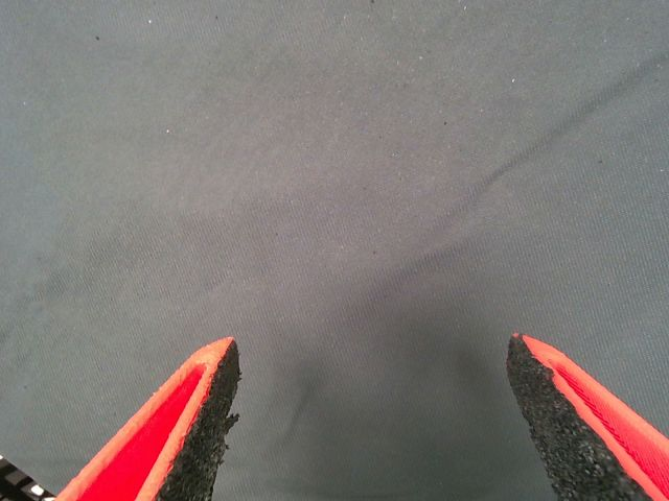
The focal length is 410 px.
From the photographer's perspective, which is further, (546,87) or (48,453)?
(48,453)

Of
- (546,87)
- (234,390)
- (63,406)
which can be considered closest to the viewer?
(234,390)

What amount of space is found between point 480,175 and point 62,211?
6.48 inches

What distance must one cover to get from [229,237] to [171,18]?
86mm

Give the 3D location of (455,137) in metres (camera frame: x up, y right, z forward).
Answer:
(0.045, 0.044, 0.149)

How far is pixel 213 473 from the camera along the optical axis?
8.3cm

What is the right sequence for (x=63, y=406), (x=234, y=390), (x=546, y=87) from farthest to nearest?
(x=63, y=406) → (x=546, y=87) → (x=234, y=390)

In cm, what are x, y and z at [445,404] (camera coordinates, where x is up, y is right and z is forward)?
(-5.7, 4.2, 15.6)

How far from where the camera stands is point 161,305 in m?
0.161

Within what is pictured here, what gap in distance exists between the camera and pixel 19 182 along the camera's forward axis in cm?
16.1

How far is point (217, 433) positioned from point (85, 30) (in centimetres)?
16.1

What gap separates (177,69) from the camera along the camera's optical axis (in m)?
0.153

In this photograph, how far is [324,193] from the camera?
0.153 meters

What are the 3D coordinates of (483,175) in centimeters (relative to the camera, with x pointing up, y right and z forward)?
(3.1, 5.4, 14.9)

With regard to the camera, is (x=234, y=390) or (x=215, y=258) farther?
(x=215, y=258)

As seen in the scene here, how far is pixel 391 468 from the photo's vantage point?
6.30 inches

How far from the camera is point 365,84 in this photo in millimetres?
149

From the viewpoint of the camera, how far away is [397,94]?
14.9cm

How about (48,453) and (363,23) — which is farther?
(48,453)

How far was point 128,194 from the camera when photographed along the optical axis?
15.8 cm

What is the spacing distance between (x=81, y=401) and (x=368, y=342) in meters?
0.122

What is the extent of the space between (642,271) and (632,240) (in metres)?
0.012

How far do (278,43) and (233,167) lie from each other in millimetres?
49
